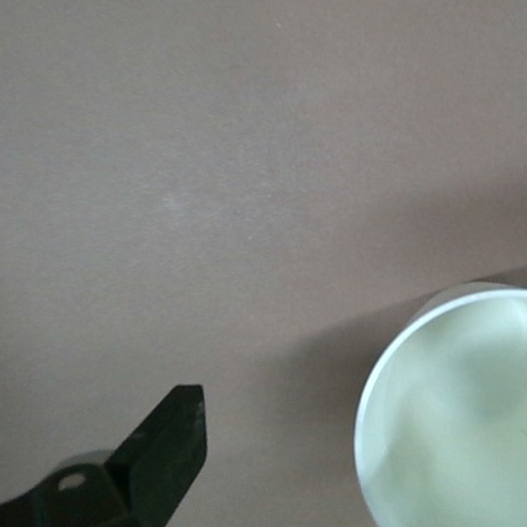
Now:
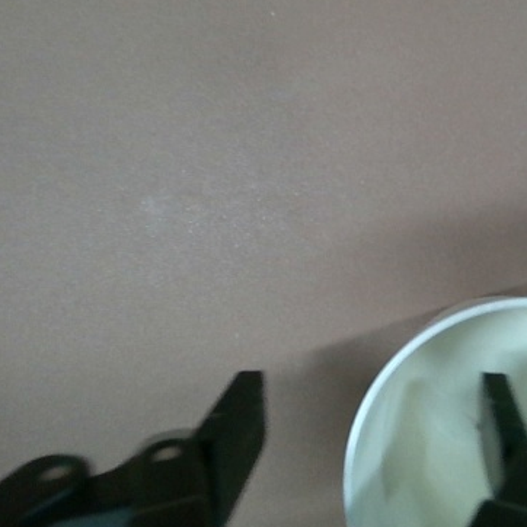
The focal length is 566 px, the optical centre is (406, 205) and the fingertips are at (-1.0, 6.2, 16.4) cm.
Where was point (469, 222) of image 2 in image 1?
[459, 214]
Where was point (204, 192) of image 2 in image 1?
[219, 190]
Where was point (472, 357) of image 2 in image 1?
[462, 335]
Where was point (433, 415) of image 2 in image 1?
[430, 393]
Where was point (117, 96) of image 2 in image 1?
[137, 102]
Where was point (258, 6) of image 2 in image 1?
[265, 18]
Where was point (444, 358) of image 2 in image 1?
[438, 337]
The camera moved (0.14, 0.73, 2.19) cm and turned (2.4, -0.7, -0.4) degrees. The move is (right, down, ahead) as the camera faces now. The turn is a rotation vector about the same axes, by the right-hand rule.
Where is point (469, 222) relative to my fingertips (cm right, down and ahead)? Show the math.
Match in image 1: (459, 214)
Lens distortion: small, but there's too little parallax to triangulate reliably
Estimated depth ≈ 19.6 cm
Right of the camera = (x - centre x) · depth / focal length = (469 - 406) · 19.6 / 566 = 2.2 cm
Down from the camera = (y - centre y) · depth / focal length = (222 - 205) · 19.6 / 566 = 0.6 cm
From the fingertips = (right, down, depth) - fingertips = (2.2, 0.6, 19.6) - (-1.0, 6.2, 16.4) = (3.2, -5.6, 3.2) cm
Between the fingers? no
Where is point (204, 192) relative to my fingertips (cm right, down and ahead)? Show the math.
Match in image 1: (219, 190)
Lens distortion: small
Corrected for the turn = (219, 190) rotated by (-2.4, 0.7, 0.4) degrees = (227, 212)
Shift in x = 227 - 204 = 23 px
Pixels from centre = 227 - 406 = -179 px
Depth = (focal length · move right - pixels from centre · move ahead) / shift = (566 · 0.14 - (-179) · 2.19) / 23 = (79.24 - (-392.01)) / 23 = 471.25 / 23 = 20.5 cm
Right of the camera = (x - centre x) · depth / focal length = (204 - 406) · 20.5 / 566 = -7.3 cm
Down from the camera = (y - centre y) · depth / focal length = (192 - 205) · 20.5 / 566 = -0.5 cm
From the fingertips = (right, down, depth) - fingertips = (-7.3, -0.5, 20.5) - (-1.0, 6.2, 16.4) = (-6.3, -6.7, 4.1) cm
Between the fingers? no
